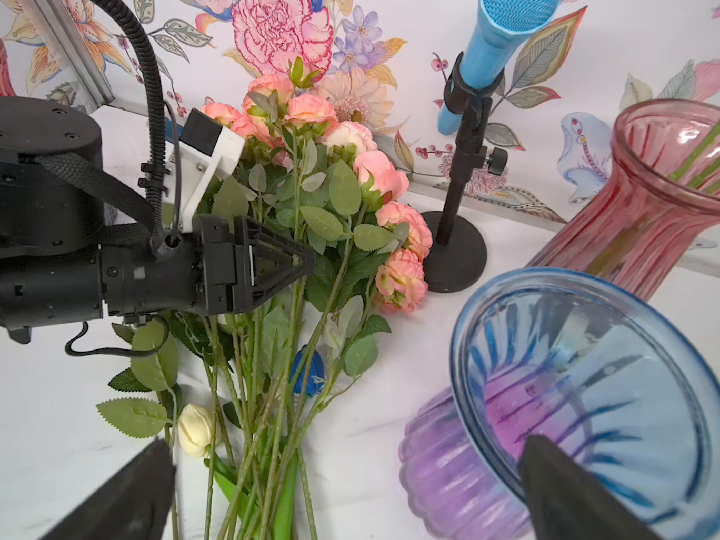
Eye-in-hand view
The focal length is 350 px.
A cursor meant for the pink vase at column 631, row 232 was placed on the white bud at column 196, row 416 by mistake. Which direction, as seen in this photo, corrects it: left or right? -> Right
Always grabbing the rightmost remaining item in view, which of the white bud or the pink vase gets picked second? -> The white bud
